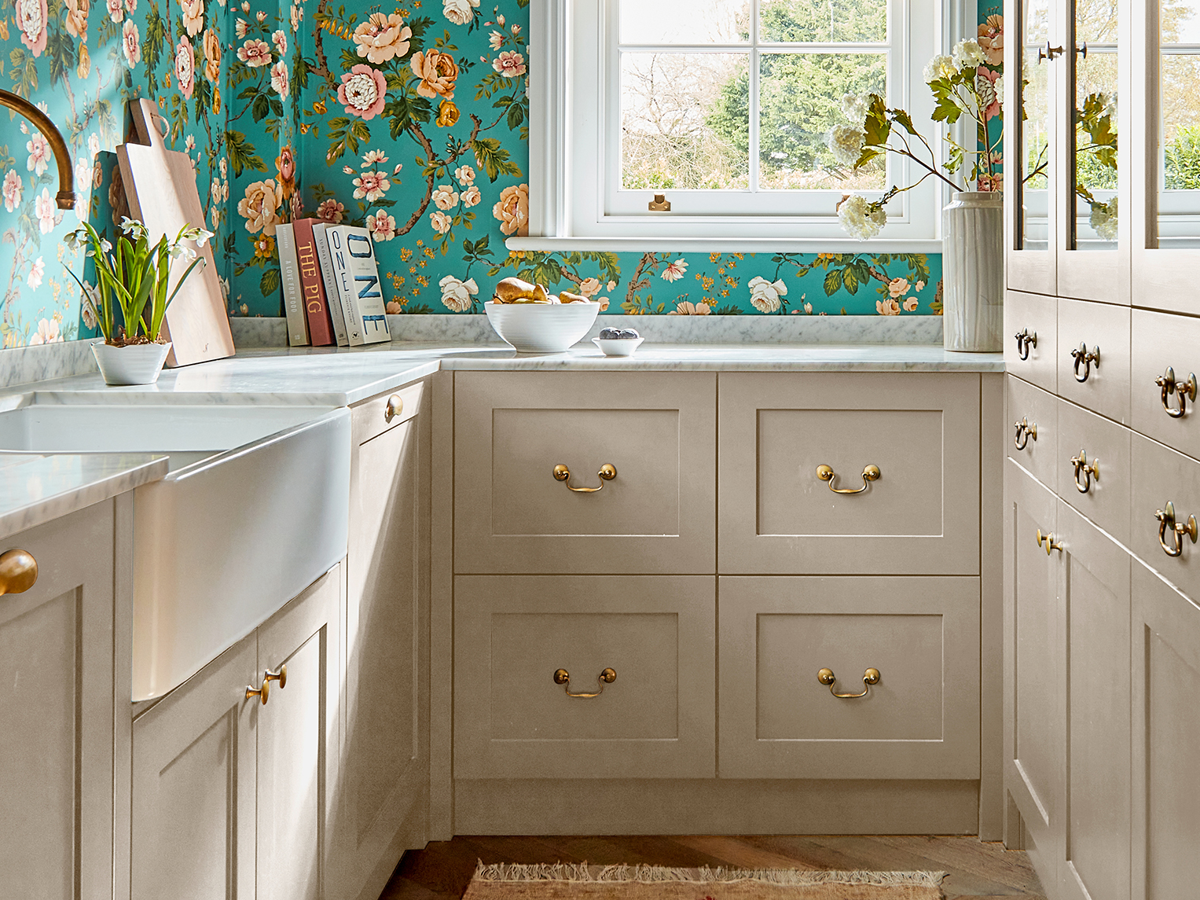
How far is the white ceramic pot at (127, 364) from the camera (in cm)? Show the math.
Opposite edges: (92, 347), (171, 347)
Real span ≈ 11.2 cm
Span in the image = 171 - 92 = 79 px
Focal length ≈ 1500 px
Distance = focal length × real span / span in the image = 1500 × 11.2 / 79 = 212.7 cm
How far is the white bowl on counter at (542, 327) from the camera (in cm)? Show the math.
Opposite edges: (486, 314), (599, 311)
Real span ≈ 21.4 cm
Span in the image = √((599 - 486)² + (314 - 311)²) = 113 px
Distance = focal length × real span / span in the image = 1500 × 21.4 / 113 = 284.1 cm
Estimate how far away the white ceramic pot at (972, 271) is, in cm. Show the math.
Opposite edges: (972, 192), (972, 351)
Real span ≈ 29.5 cm
Span in the image = 351 - 192 = 159 px
Distance = focal length × real span / span in the image = 1500 × 29.5 / 159 = 278.3 cm
